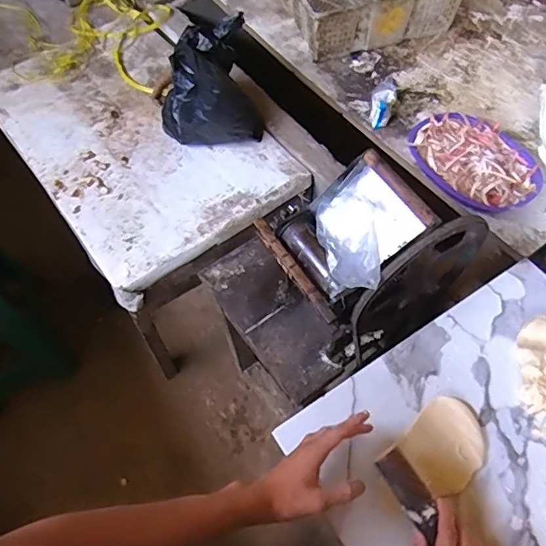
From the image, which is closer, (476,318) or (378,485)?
(378,485)

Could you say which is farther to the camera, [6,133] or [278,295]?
[6,133]

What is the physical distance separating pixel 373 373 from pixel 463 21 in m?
1.249

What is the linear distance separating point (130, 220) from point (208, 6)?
0.889 meters

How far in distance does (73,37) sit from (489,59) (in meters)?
1.255

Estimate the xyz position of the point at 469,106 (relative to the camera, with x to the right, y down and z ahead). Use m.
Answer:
(0.517, -0.438, 1.285)

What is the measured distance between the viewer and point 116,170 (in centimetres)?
125.2

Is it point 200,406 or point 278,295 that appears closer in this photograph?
point 278,295

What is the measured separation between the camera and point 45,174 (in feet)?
4.143

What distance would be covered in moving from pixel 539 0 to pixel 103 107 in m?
1.369

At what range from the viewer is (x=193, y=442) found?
1.515 metres

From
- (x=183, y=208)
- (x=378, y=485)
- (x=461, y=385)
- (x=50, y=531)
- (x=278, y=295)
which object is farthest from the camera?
(x=183, y=208)

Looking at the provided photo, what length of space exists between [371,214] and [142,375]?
3.735ft

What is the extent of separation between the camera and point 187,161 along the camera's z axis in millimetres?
1266

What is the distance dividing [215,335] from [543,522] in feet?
3.821

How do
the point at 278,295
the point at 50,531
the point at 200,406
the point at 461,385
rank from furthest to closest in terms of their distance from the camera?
the point at 200,406
the point at 278,295
the point at 461,385
the point at 50,531

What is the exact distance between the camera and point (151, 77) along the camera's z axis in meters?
1.447

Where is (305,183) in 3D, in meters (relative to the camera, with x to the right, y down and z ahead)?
(0.082, -0.224, 1.225)

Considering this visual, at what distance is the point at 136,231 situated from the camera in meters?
1.155

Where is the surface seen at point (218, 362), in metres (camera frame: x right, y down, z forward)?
(-0.178, 0.291, 1.629)

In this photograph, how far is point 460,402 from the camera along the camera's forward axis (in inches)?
26.99

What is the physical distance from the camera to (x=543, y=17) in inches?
57.39

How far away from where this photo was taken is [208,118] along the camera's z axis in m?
1.197
